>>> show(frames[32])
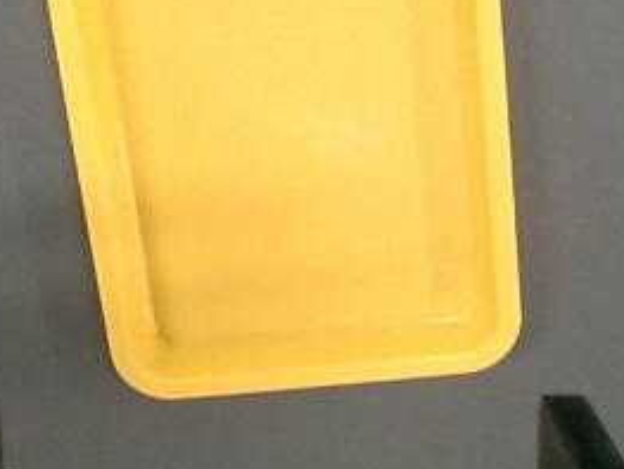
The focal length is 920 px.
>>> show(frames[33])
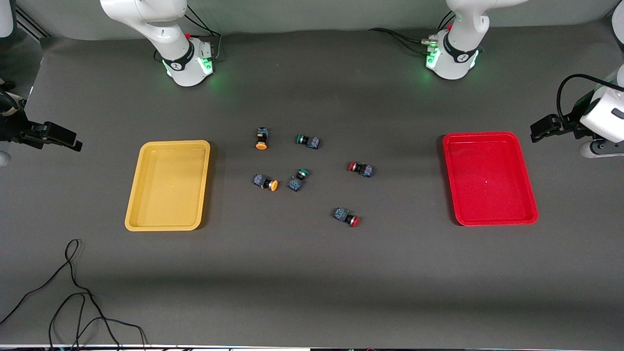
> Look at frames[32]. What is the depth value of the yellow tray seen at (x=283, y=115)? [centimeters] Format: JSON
{"value_cm": 57.9}
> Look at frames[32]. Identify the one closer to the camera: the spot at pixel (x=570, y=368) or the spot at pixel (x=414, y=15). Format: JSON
{"value": "spot at pixel (x=414, y=15)"}
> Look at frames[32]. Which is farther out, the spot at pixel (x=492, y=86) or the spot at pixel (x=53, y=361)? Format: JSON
{"value": "spot at pixel (x=53, y=361)"}
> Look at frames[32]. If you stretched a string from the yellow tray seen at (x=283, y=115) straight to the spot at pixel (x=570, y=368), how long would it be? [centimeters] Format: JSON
{"value_cm": 26.1}
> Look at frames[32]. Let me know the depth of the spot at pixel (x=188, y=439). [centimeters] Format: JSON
{"value_cm": 66.7}
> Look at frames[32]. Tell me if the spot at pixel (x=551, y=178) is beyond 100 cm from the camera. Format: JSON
{"value": false}
